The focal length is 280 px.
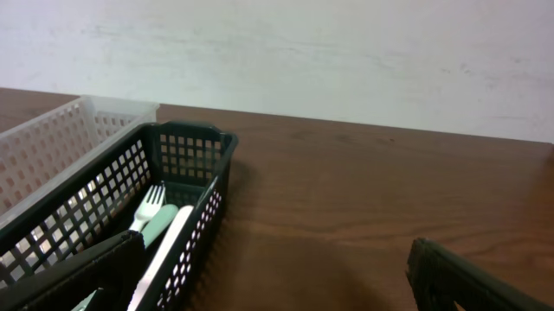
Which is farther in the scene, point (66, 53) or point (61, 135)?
point (66, 53)

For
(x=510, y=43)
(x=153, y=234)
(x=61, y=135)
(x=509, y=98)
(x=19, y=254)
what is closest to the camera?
(x=19, y=254)

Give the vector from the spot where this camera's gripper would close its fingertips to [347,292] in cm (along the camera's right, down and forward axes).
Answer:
(7.1, 9.8, 17.4)

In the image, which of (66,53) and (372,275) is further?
(66,53)

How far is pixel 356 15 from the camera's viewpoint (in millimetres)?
502

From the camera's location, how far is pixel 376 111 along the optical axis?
1.954 ft

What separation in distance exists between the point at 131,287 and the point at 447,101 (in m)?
0.644

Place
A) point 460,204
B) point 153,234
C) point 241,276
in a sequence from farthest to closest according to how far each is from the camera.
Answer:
point 460,204 → point 153,234 → point 241,276

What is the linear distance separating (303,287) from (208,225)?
0.371 feet

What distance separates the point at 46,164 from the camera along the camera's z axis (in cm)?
35.2

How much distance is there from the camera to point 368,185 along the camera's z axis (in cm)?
42.2

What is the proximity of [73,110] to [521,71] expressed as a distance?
76.6cm

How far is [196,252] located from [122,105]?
25.5 centimetres

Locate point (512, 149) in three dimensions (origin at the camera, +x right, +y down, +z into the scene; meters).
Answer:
(0.478, -0.011, 0.559)

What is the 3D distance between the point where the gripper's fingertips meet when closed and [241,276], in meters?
0.203

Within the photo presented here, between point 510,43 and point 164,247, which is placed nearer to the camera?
point 164,247

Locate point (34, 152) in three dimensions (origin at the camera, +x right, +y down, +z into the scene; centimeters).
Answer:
(-29.0, -0.2, 33.6)

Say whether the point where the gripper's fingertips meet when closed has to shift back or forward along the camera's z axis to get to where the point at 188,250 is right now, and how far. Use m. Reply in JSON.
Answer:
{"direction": "forward", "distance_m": 0.142}

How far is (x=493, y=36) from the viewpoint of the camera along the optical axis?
502 mm

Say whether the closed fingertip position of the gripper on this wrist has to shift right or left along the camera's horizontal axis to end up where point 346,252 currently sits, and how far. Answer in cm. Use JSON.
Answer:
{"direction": "right", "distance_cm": 8.0}

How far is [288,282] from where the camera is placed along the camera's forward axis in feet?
0.901

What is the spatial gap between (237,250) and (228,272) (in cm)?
2.8

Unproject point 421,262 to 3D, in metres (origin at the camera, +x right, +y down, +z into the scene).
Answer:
(0.046, 0.034, 0.087)

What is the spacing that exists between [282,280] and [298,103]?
40.3 centimetres

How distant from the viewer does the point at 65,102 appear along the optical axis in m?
0.606

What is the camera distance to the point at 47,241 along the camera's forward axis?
23.4 centimetres

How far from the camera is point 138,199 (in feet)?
1.127
